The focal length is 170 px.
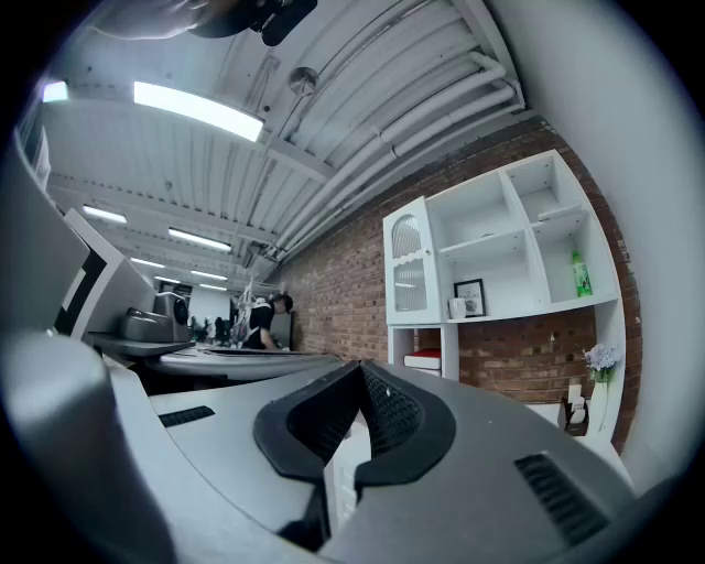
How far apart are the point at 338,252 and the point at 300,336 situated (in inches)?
51.32

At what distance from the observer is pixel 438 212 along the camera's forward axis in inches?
34.36

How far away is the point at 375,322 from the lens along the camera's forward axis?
1.308 meters

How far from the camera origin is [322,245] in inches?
88.49

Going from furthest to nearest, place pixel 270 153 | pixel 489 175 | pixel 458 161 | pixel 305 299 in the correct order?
pixel 305 299 → pixel 270 153 → pixel 458 161 → pixel 489 175

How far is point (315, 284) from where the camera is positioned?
215.0 centimetres

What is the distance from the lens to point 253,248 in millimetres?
3080

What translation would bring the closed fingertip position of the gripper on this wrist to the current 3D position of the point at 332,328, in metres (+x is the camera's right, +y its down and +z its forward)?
(-0.278, 0.456, 1.607)

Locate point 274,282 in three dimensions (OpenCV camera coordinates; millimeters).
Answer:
(-1978, 40, 3665)

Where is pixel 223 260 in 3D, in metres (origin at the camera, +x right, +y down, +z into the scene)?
(-3.085, -0.463, 3.150)

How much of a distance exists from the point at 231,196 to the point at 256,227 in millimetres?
833

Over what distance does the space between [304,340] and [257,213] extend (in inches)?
82.80

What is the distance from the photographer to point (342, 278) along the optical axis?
1755 mm

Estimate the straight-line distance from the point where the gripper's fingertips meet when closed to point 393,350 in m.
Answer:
0.779

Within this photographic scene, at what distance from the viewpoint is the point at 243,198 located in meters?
1.971

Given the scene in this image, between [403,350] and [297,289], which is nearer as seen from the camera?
[403,350]

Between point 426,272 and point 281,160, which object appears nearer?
point 426,272

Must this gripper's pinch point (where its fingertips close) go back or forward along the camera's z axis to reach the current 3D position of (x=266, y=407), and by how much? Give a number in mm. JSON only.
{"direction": "back", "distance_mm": 55}

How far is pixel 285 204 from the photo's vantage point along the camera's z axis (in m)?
2.178

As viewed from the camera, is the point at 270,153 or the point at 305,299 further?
the point at 305,299

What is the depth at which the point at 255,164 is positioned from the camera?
1483 millimetres

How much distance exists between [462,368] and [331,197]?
192.6 cm

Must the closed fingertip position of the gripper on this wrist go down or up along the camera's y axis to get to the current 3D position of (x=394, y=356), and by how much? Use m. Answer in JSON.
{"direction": "down", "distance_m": 0.334}

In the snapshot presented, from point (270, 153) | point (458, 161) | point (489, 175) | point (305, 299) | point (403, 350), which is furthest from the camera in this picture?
point (305, 299)

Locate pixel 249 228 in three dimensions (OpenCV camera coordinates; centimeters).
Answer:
(-197.5, -94.4, 261.5)

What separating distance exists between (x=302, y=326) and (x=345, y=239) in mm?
1325

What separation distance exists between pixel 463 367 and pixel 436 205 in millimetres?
909
